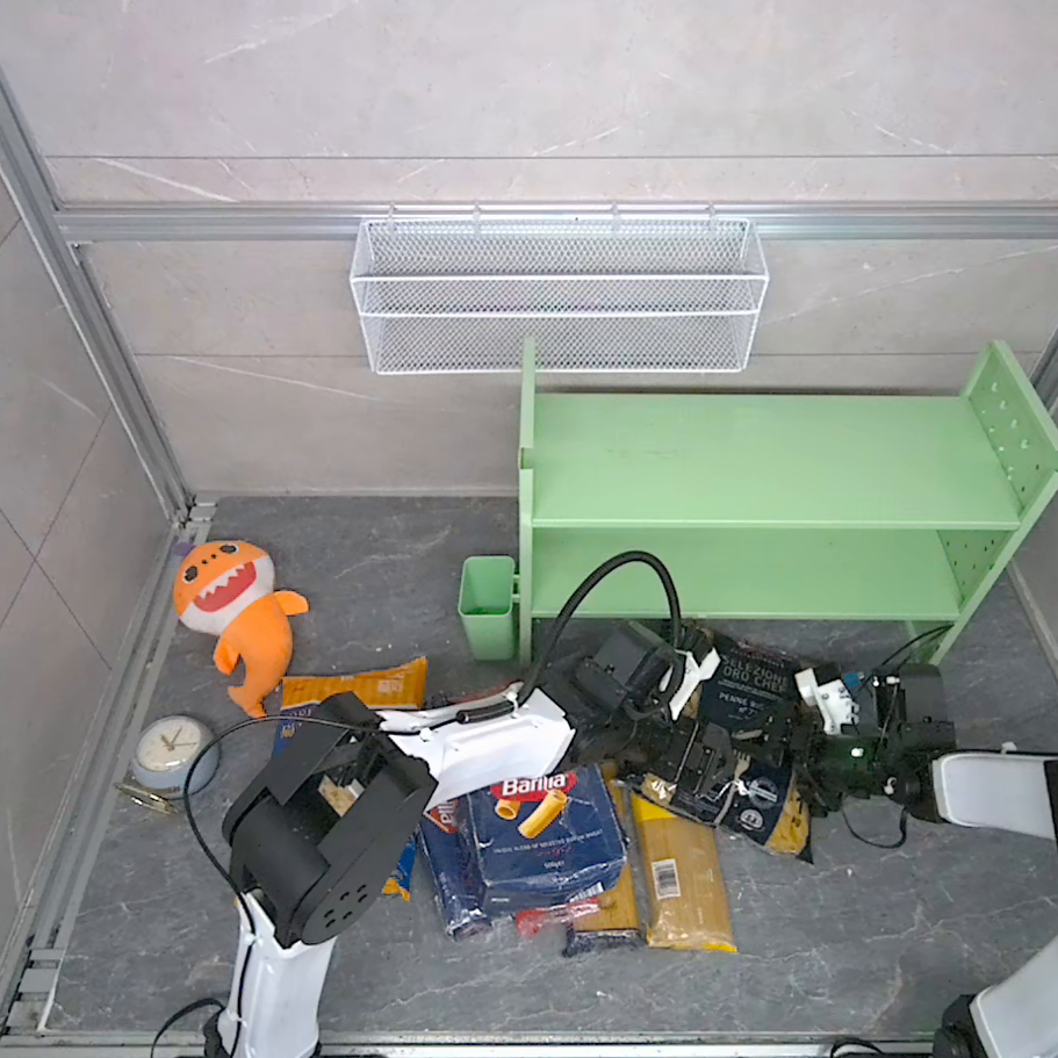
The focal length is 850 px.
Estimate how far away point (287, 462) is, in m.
1.220
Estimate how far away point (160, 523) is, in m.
1.250
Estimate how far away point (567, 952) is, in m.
0.826
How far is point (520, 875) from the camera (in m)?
0.776
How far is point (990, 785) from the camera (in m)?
0.639
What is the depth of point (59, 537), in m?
0.973
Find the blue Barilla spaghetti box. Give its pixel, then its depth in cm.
(461, 909), 82.6 cm
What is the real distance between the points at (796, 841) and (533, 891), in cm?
28.3
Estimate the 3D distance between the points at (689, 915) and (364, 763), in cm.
43.8
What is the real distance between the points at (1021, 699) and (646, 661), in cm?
57.2
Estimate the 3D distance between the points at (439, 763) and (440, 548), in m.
0.661
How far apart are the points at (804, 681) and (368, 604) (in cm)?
55.0
